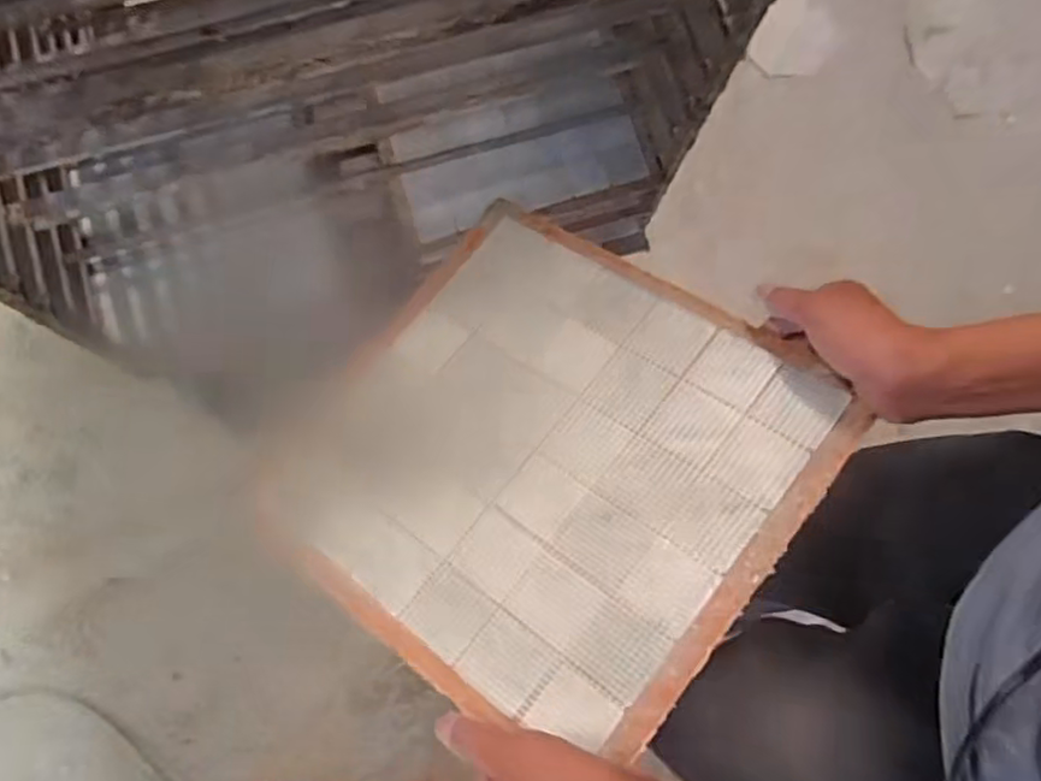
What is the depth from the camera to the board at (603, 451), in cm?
51.0
